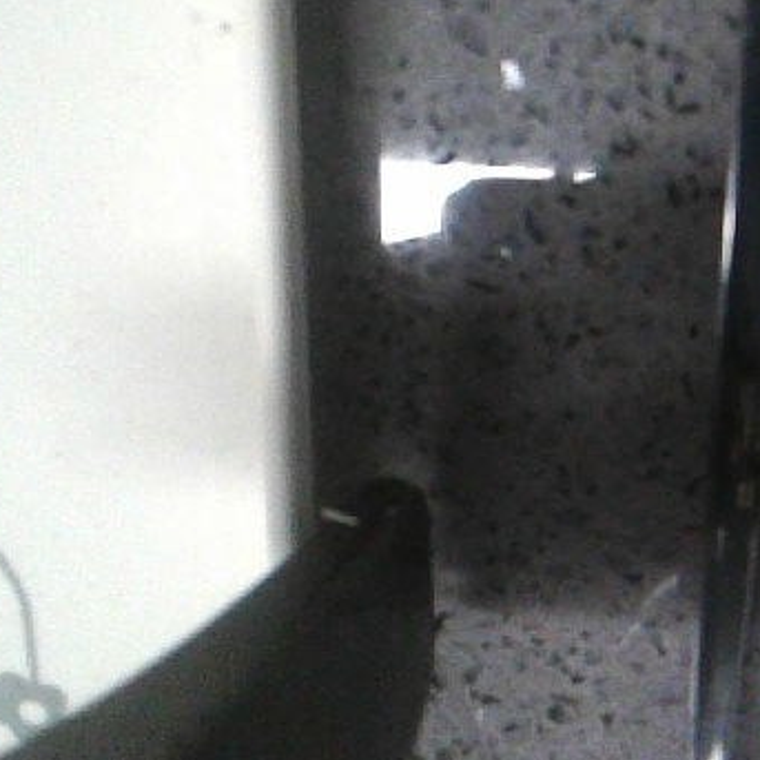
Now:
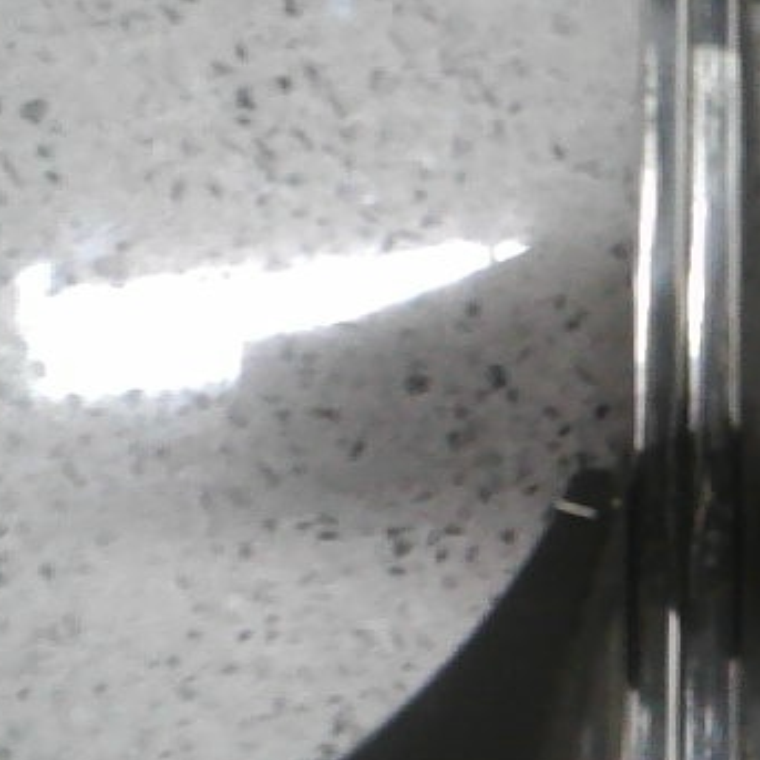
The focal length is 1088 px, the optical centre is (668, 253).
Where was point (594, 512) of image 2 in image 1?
on the gripper
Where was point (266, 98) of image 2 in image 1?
out of view
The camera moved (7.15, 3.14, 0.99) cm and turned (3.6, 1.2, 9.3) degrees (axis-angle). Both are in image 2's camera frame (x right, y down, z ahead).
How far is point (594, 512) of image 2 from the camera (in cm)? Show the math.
Match in image 1: it moves with the camera, so can't triangulate
Depth ≈ 10.1 cm
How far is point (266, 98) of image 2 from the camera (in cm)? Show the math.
Match in image 1: out of view, so can't triangulate
Depth ≈ 11.3 cm
